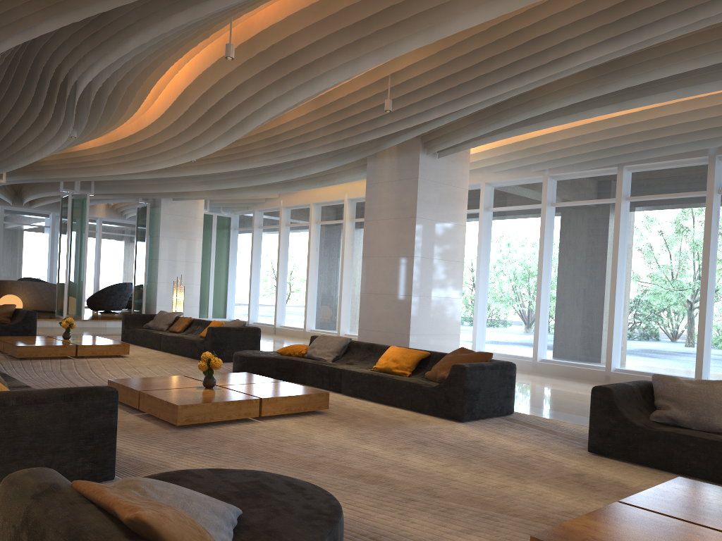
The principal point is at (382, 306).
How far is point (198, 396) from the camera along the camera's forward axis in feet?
18.5

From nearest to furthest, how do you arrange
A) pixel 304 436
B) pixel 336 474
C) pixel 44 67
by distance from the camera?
pixel 336 474 < pixel 304 436 < pixel 44 67

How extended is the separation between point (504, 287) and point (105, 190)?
35.7ft

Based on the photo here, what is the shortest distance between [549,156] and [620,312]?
113 inches

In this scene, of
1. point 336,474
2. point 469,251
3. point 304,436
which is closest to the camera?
point 336,474

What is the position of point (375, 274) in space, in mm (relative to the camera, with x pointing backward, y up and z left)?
(-10571, 545, 122)

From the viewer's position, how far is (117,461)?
166 inches

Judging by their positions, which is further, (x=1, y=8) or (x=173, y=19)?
(x=1, y=8)

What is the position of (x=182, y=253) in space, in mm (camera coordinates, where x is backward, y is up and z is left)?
(-17374, 1463, 5549)

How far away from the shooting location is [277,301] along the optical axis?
1704cm

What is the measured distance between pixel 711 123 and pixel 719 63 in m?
2.18

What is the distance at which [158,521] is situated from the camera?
1592mm

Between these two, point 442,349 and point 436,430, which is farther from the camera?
point 442,349

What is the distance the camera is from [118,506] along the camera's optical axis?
5.48ft

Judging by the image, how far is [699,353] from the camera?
29.8 ft

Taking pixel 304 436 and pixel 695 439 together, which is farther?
pixel 304 436

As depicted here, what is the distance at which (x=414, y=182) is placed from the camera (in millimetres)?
9947

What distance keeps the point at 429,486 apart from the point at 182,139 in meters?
8.73

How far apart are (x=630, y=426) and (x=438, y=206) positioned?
6.03 meters

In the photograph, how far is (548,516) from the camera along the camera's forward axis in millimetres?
3588

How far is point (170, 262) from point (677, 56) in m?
14.2

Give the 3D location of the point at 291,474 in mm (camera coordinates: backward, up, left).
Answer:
(-4147, -1114, 604)

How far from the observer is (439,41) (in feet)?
22.2
